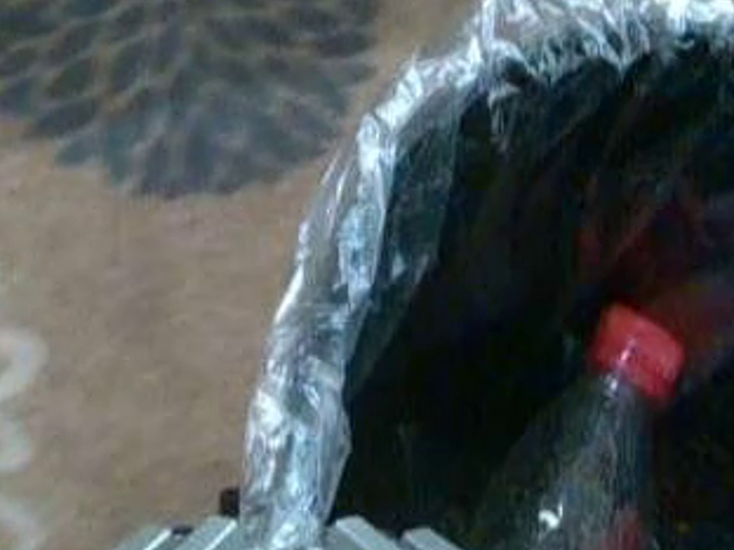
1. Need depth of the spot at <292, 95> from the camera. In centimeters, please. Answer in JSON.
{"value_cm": 62.9}
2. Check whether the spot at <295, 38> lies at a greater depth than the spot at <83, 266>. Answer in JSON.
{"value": true}
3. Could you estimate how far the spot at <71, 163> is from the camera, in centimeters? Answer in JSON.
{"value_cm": 54.7}
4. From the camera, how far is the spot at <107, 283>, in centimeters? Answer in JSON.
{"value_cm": 51.3}
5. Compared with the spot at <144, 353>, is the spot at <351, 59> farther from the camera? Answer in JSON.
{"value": true}
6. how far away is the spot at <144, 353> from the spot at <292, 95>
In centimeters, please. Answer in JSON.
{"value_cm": 21.9}
